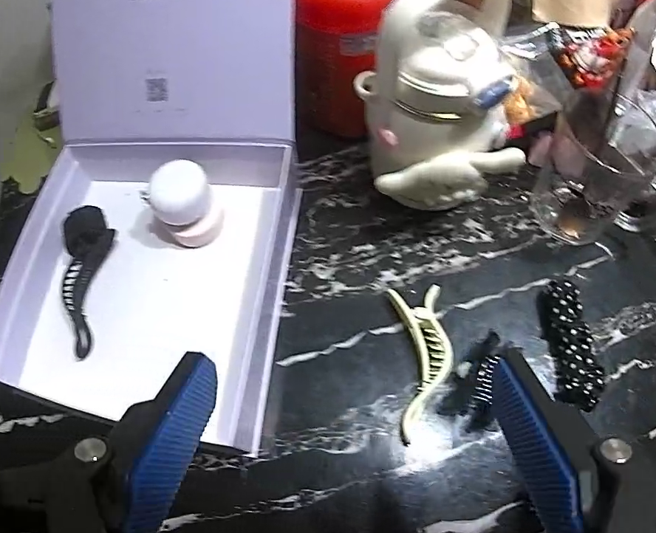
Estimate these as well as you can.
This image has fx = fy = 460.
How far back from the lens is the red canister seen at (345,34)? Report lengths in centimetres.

30.7 centimetres

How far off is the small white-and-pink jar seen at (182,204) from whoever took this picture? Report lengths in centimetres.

32.8 centimetres

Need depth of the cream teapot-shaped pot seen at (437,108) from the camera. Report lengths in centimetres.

25.9 centimetres

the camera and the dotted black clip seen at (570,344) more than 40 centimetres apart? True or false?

False

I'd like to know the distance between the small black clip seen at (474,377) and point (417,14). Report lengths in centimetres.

22.8 centimetres

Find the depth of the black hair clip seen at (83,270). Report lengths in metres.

0.346 metres

